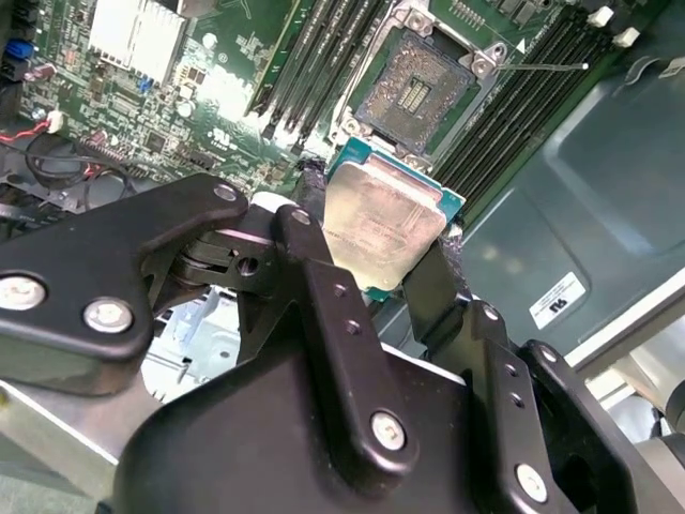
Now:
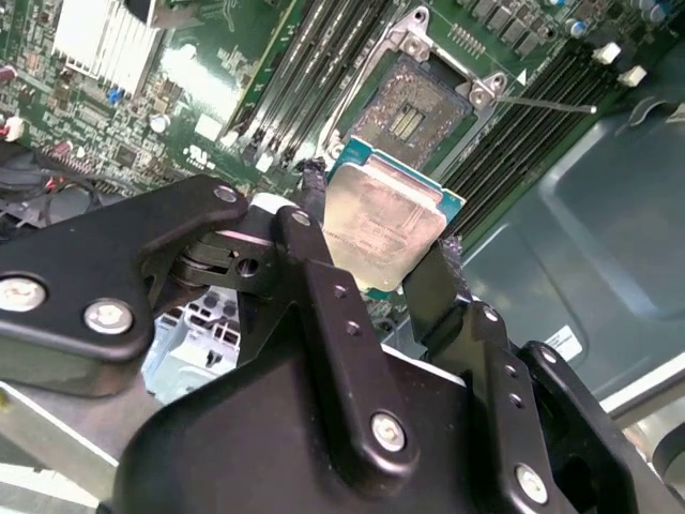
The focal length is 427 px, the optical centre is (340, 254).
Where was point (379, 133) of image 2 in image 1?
[388, 107]
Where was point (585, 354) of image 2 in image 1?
[588, 294]
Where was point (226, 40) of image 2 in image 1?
[244, 27]
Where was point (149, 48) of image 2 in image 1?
[175, 39]
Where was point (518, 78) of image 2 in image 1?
[518, 47]
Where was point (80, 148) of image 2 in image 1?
[114, 136]
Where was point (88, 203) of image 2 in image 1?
[121, 190]
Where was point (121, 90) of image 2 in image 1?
[150, 79]
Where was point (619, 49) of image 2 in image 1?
[611, 12]
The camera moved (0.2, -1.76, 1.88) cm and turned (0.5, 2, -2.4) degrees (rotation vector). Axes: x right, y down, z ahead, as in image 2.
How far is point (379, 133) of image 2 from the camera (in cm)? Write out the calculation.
Match in image 1: (388, 107)
Lens distortion: small
With the camera's turn undone = (388, 107) rotated by (-0.5, -2, 2.4) degrees = (379, 113)
Parallax in y = 113 - 133 = -20 px
Pixels from centre = 113 - 254 = -141 px
Depth = (focal length * move down - pixels from centre * move ahead) / parallax = (427 * (-1.76) - (-141) * 1.88) / (-20) = (-751.52 - (-265.08)) / (-20) = -486.44 / (-20) = 24.3 cm
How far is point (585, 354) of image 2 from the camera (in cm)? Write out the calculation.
Match in image 1: (588, 294)
Lens distortion: small
With the camera's turn undone = (588, 294) rotated by (-0.5, -2, 2.4) degrees = (567, 307)
Parallax in y = 307 - 354 = -47 px
Pixels from centre = 307 - 254 = 53 px
Depth = (focal length * move down - pixels from centre * move ahead) / parallax = (427 * (-1.76) - 53 * 1.88) / (-47) = (-751.52 - 99.64) / (-47) = -851.16 / (-47) = 18.1 cm
